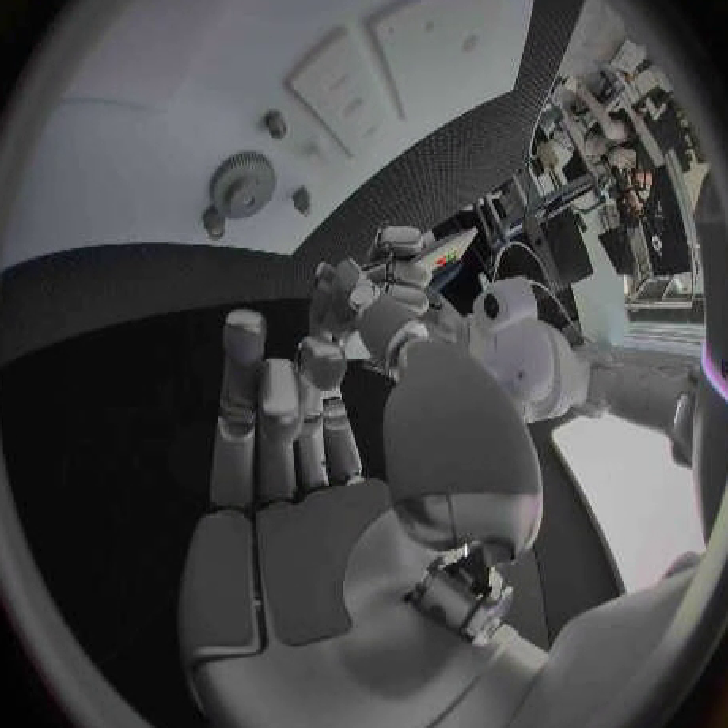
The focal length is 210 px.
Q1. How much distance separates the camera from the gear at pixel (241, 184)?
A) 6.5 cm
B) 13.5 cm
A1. B

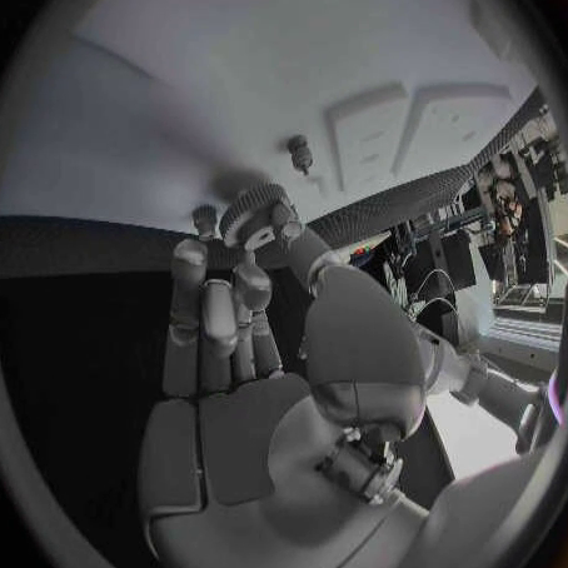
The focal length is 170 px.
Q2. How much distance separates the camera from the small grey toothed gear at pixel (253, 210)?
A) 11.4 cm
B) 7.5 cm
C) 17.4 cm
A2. A

